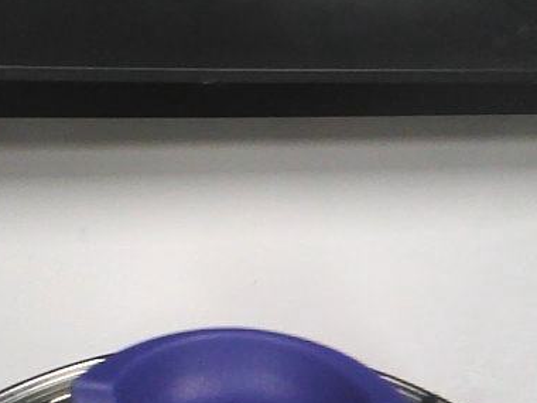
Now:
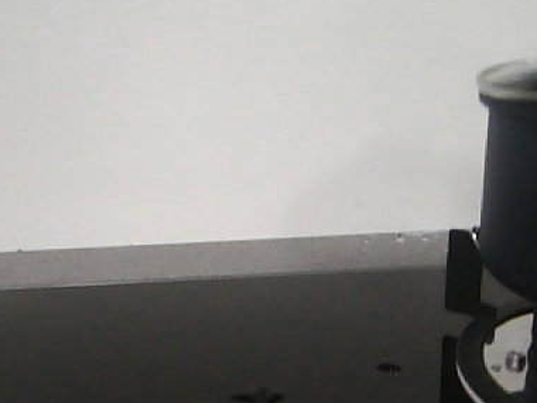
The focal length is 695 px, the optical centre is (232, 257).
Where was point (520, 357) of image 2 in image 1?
out of view
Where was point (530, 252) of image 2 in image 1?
out of view
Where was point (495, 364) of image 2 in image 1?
out of view
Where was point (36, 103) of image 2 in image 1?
out of view
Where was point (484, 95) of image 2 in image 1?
out of view
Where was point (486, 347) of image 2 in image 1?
out of view
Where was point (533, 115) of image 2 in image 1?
out of view
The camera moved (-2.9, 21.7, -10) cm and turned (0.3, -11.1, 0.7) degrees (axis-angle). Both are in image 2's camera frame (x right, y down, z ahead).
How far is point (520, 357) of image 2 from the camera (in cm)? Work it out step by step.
Match in image 1: out of view, so can't triangulate
Depth by eye ≈ 34.8 cm
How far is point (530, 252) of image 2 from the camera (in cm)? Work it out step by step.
Match in image 1: out of view, so can't triangulate
Depth by eye ≈ 28.7 cm
